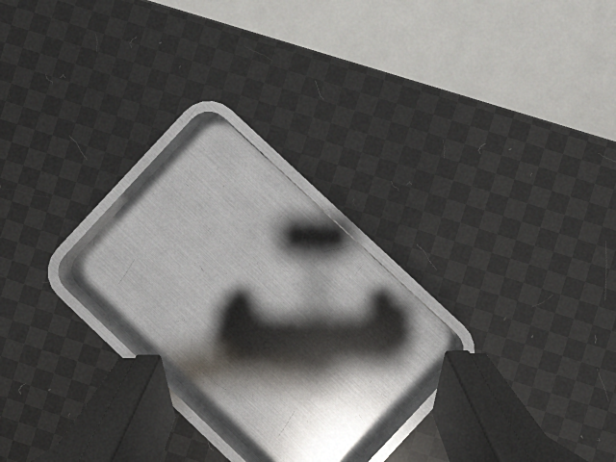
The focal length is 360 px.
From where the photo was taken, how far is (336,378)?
15.0 centimetres

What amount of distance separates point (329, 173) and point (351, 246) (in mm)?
32

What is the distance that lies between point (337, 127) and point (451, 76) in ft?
3.189

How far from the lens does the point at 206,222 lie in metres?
0.152

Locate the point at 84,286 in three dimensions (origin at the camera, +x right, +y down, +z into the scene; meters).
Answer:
(-0.094, 0.023, 0.152)

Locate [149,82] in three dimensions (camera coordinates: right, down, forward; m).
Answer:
(-0.068, -0.064, 0.156)

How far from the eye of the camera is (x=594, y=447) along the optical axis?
15.0 centimetres

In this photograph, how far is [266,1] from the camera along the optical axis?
3.229 feet

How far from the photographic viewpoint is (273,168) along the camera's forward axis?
15.1 centimetres

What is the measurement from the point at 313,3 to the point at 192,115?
1.015 metres

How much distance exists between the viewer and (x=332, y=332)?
150 mm

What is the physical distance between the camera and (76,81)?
15.7cm

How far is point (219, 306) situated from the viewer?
151 mm

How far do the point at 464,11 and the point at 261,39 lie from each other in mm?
1060
